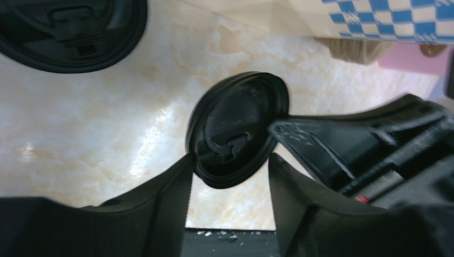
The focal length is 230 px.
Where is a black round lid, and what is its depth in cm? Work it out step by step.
Pixel: (238, 131)
Edges: (210, 186), (257, 72)
Apparent size = √((257 - 210)² + (186 - 72)²) = 123 px
True size ≈ 8.4 cm
Distance from the camera = focal length × true size / apparent size = 230 × 8.4 / 123 = 15.7 cm
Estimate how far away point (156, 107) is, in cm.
23.8
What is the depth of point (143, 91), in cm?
22.5
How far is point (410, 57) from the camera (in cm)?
42.0
